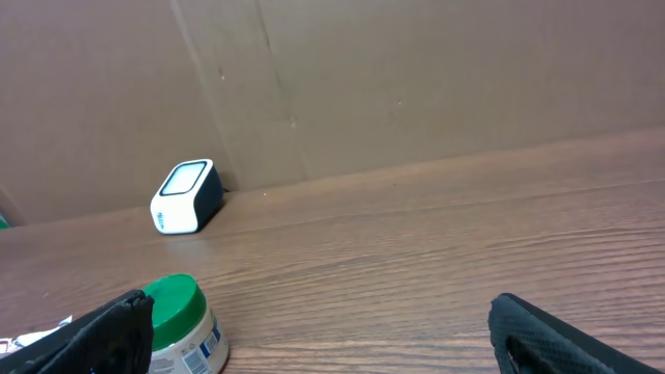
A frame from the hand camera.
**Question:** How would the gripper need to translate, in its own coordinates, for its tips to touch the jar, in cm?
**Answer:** 11.5 centimeters to the left; 16.2 centimeters down; 12.4 centimeters forward.

